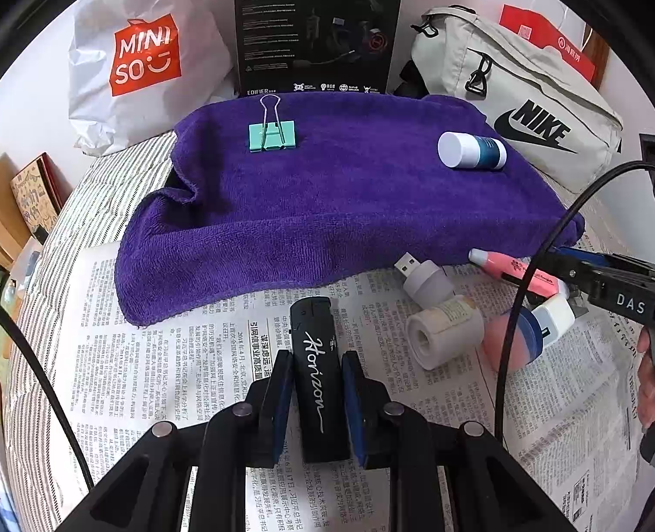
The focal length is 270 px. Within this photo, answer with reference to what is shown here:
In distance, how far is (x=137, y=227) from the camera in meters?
0.122

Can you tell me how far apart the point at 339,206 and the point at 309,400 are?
0.128 meters

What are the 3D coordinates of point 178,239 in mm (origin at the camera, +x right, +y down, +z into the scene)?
(-73, -14, 115)

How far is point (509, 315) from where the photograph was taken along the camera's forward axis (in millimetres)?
126

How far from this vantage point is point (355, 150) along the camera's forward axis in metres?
0.229

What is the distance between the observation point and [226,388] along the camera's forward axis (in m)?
0.111

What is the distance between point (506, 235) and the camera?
0.152 meters

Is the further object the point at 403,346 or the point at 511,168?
the point at 511,168

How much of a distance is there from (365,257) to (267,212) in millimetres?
75

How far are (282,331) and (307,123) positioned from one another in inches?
8.72

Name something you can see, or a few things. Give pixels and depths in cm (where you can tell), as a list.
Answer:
- pink-and-blue capped tube (523,332): 11.8 cm
- black Edifier product box (316,42)
- cream Nike waist bag (532,107)
- purple terry towel (320,198): 18.5 cm
- printed newspaper sheet (156,372): 11.1 cm
- teal-blue label (489,153): 21.3 cm

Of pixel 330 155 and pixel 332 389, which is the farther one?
pixel 330 155

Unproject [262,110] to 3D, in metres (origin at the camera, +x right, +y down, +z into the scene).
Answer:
(-0.066, -0.166, 0.241)

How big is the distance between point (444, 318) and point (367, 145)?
0.615 feet

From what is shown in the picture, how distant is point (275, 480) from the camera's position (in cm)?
8.6

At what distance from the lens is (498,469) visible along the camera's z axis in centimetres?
4.2

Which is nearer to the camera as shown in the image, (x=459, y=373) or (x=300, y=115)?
(x=459, y=373)

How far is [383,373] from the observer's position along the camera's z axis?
12.1 cm
